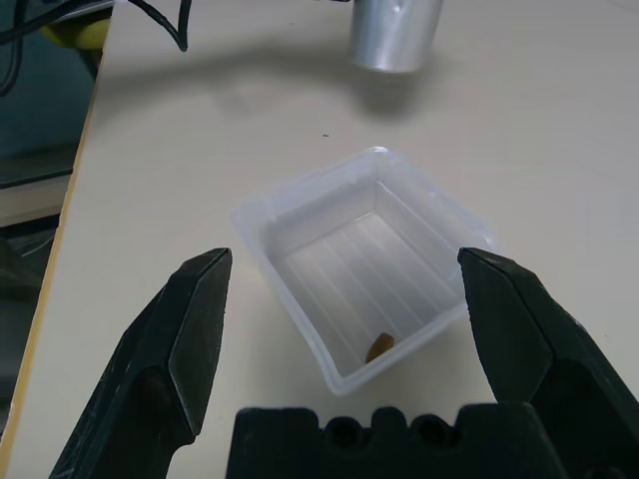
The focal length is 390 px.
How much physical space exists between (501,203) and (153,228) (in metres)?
0.23

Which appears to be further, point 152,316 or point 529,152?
point 529,152

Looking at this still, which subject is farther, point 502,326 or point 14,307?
point 14,307

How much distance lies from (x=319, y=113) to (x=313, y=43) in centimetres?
16.4

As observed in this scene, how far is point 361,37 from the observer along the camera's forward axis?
277mm

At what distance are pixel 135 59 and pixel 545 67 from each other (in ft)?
1.46

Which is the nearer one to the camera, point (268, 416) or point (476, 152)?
point (268, 416)

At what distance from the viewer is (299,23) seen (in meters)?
0.52

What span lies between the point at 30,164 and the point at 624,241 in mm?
1515

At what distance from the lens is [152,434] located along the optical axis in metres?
0.07

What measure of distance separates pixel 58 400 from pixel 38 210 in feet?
4.37

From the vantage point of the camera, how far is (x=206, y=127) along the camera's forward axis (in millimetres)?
351

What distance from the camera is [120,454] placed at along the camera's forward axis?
64 mm

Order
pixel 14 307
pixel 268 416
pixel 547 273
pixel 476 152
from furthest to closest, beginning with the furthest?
pixel 14 307
pixel 476 152
pixel 547 273
pixel 268 416

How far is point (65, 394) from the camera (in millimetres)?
187

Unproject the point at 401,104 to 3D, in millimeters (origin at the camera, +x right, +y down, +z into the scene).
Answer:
(82, -122, 358)

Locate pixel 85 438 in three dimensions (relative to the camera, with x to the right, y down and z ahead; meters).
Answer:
(-0.037, 0.032, 0.063)

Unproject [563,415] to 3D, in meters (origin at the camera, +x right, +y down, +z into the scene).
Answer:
(0.049, 0.034, 0.075)

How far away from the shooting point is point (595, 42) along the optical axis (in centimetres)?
41.6

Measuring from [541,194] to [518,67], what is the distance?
0.637 feet

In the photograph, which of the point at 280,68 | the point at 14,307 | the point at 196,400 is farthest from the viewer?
the point at 14,307

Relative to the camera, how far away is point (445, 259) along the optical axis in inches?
8.84

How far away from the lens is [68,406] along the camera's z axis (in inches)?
7.20
